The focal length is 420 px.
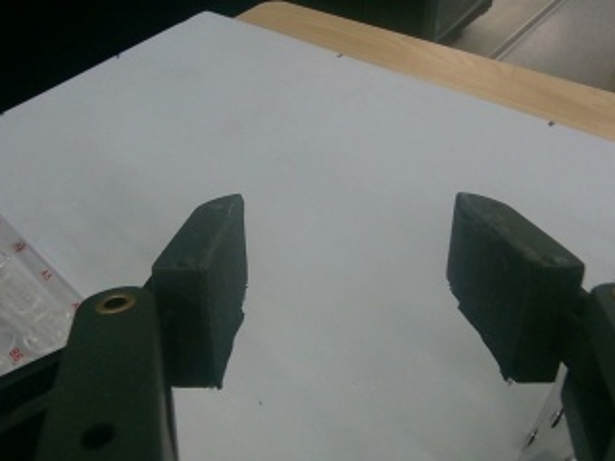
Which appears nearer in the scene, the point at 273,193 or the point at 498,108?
the point at 273,193

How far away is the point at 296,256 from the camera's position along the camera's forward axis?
25.3 centimetres

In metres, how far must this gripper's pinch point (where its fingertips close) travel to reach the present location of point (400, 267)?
0.136

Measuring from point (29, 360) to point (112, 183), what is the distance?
19.0 cm

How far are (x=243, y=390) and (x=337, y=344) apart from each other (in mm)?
51

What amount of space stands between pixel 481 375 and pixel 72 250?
25.2cm

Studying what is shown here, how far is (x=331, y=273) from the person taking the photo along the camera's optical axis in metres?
0.242

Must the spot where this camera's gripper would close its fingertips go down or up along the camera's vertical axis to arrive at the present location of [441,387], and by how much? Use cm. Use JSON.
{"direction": "down", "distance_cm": 6.8}

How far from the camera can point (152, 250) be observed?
26.6 cm

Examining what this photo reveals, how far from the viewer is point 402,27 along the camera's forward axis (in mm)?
1397

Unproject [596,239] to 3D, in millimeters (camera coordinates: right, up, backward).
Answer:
(170, -5, -240)

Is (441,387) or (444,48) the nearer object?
(441,387)

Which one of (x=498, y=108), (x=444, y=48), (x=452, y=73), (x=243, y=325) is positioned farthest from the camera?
(x=444, y=48)

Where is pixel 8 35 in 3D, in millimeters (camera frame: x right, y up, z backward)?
(-429, 281, -608)

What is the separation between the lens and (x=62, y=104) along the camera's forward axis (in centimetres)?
38.7

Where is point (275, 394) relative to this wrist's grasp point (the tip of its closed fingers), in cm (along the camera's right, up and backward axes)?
(-2.7, -7.2, -8.9)

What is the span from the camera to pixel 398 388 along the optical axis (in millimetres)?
197

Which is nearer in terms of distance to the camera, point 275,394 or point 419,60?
point 275,394

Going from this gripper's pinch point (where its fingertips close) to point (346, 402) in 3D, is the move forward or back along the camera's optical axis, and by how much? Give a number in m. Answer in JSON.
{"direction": "forward", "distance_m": 0.083}

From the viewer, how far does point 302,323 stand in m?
0.224

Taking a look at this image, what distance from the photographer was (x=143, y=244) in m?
0.270

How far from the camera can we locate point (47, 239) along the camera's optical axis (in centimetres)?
28.0

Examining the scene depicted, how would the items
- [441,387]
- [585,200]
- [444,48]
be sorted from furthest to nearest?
[444,48] > [585,200] > [441,387]

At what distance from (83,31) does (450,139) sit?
0.656m

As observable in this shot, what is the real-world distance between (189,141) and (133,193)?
0.064m

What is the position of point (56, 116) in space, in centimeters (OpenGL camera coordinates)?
(-22.2, 10.2, -37.5)

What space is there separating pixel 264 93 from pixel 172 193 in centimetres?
13.3
